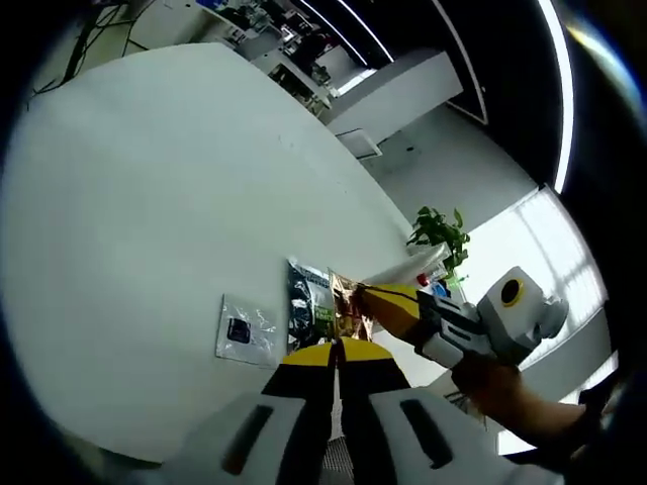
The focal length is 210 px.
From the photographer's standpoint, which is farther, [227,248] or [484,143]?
[484,143]

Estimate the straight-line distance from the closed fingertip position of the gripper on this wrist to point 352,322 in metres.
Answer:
0.030

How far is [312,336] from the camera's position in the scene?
247 millimetres

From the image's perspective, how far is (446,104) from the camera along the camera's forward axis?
2949mm

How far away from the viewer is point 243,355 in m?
0.168

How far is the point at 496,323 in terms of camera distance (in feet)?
0.442

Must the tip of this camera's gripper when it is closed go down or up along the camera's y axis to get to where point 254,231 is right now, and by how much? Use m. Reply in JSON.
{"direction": "up", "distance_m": 0.063}

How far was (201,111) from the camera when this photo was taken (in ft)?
0.913

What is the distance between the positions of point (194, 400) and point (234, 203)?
0.232m

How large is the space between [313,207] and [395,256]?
47.1 centimetres

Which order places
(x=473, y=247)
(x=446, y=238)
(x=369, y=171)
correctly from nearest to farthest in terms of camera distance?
(x=446, y=238)
(x=473, y=247)
(x=369, y=171)

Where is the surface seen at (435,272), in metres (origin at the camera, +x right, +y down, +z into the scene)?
(0.178, 0.051, 0.322)

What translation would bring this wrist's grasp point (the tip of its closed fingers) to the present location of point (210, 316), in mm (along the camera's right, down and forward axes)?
(-104, 18, 40)

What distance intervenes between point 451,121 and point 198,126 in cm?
391.5

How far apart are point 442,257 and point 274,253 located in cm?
24.3

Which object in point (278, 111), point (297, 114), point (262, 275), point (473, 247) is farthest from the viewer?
point (473, 247)

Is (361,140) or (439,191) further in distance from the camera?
(439,191)

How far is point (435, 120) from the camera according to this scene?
2.997 meters

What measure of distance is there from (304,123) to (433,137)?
309.2 cm

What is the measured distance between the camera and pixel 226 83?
0.405 metres

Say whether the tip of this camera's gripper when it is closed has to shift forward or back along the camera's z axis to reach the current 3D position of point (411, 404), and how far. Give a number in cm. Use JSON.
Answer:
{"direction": "back", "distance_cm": 7.4}

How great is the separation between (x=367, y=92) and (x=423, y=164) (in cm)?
136.1

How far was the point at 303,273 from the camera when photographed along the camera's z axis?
298mm

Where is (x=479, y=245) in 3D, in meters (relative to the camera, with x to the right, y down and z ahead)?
(1.840, 0.040, 2.122)

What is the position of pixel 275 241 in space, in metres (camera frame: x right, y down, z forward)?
(-0.073, 0.000, 0.289)

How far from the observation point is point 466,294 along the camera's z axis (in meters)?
2.049

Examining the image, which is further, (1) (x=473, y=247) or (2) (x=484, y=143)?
(2) (x=484, y=143)
